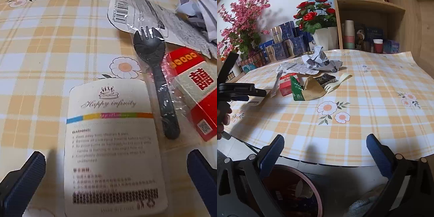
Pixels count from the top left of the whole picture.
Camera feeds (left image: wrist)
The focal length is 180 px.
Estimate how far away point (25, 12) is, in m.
0.22
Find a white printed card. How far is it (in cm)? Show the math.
Pixel: (113, 149)
Edge pixels: (63, 154), (158, 143)
Size in pixels = √((158 − 63)² + (154 − 143)²) = 96 px
Physical size ≈ 7.0 cm
Distance = focal length × physical size / size in pixels = 180 × 7.0 / 96 = 13.1 cm
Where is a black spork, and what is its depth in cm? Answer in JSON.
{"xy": [157, 78], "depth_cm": 15.0}
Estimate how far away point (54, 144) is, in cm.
12.9
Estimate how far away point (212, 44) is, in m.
0.20
